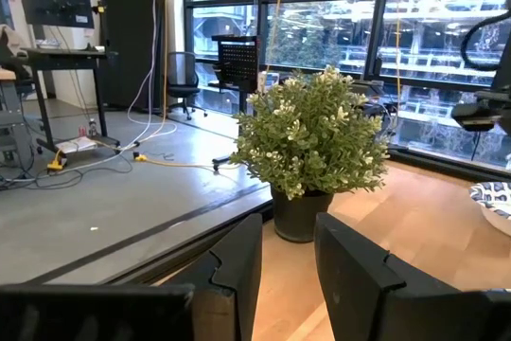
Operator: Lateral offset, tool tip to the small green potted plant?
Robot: Right 0.042m.
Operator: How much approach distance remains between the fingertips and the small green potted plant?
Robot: Roughly 0.216m.
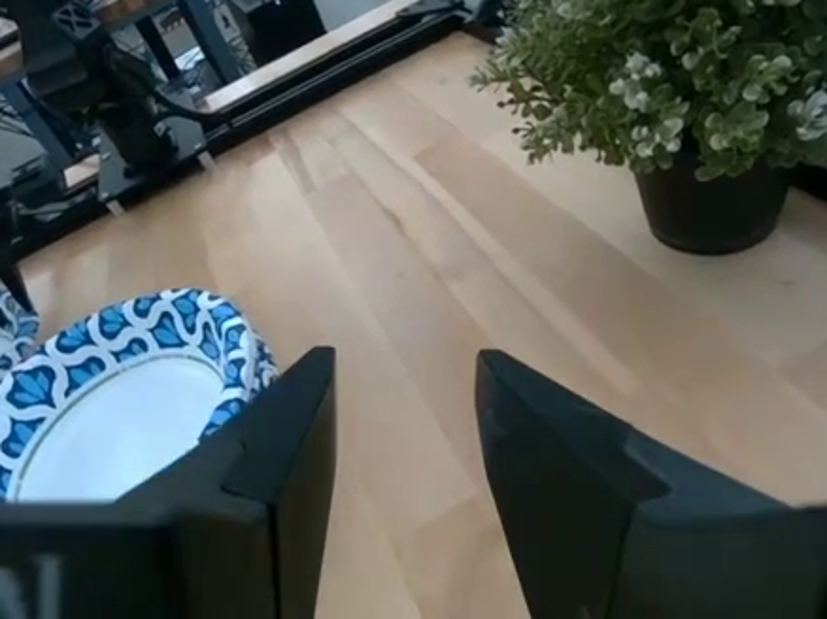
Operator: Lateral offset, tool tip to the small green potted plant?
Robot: Right 0.113m.
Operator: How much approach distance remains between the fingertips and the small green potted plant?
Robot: Roughly 0.143m.
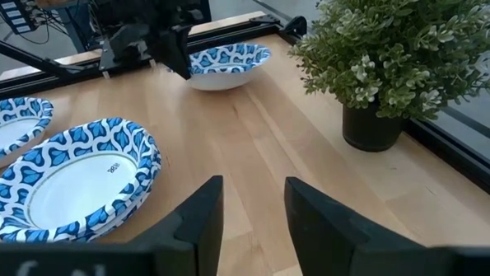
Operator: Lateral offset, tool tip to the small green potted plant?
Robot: Right 0.131m.
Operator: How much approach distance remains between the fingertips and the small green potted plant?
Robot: Roughly 0.144m.
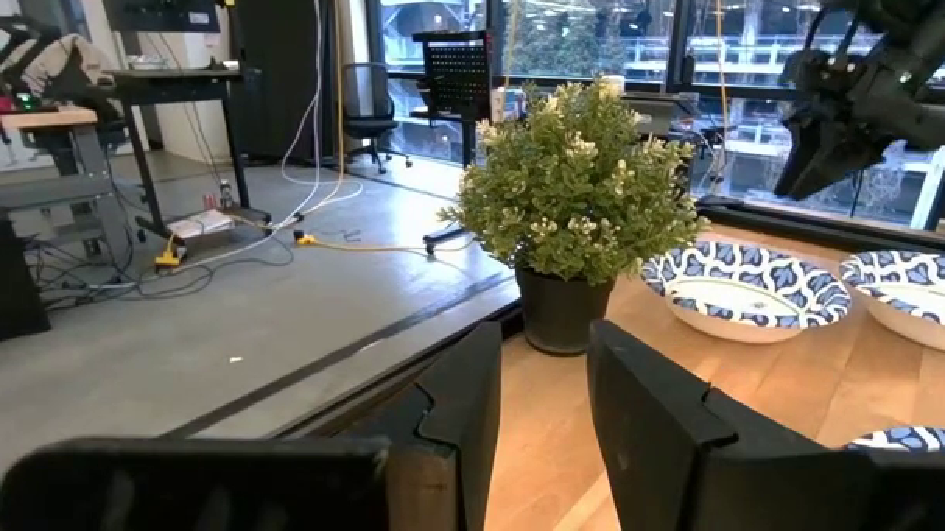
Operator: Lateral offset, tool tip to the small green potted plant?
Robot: Right 0.037m.
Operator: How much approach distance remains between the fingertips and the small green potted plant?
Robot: Roughly 0.221m.
